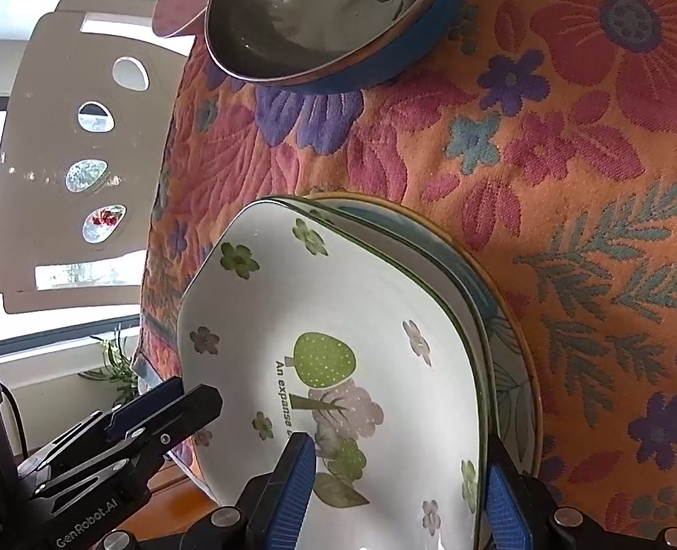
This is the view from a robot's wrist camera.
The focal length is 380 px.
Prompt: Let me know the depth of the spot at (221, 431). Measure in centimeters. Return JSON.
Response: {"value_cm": 17.2}

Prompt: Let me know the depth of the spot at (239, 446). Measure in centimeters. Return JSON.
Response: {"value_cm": 16.9}

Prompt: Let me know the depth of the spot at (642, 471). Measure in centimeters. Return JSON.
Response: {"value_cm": 10.7}

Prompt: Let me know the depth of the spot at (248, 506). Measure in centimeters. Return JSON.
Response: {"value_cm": 8.0}

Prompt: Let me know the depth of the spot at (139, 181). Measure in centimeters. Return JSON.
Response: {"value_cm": 39.0}

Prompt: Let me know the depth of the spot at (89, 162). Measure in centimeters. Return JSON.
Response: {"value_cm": 35.3}

